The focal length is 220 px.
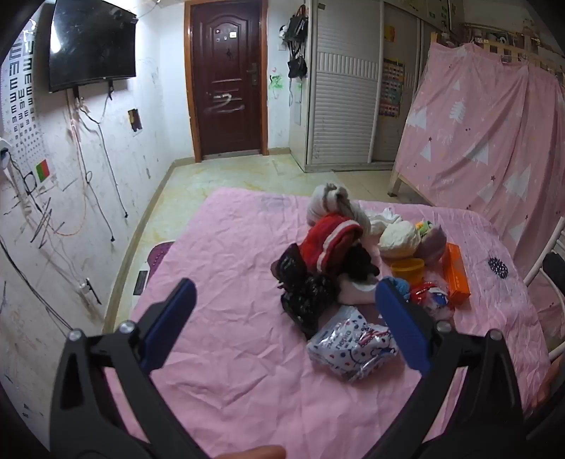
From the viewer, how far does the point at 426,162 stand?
137.0 cm

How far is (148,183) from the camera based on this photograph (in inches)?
62.79

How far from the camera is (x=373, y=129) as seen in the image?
2.026 metres

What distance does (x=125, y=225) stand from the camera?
115.6 cm

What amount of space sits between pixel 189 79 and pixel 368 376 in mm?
2607

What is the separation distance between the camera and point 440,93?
43.44 inches

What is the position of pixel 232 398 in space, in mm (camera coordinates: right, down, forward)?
(-42, 141, 129)

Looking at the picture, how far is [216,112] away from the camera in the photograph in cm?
215.9

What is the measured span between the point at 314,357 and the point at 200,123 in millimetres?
2594

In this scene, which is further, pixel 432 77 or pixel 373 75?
pixel 373 75

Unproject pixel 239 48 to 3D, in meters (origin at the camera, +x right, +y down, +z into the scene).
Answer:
(-0.498, -1.899, 1.757)

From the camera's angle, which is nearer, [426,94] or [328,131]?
[426,94]

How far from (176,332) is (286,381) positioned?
4.48 inches

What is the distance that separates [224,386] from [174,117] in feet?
8.557

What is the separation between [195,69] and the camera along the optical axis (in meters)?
1.781

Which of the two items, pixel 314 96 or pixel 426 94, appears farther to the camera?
pixel 314 96

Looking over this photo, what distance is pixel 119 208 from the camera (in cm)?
108.2

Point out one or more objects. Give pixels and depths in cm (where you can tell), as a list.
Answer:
- door (228,78): 195.1 cm
- wall TV (92,46)
- crumpled white printed wrapper (350,348): 14.2 cm
- box (457,274): 20.3 cm
- pink bed sheet (230,318): 19.1 cm
- red garment (328,247): 19.9 cm
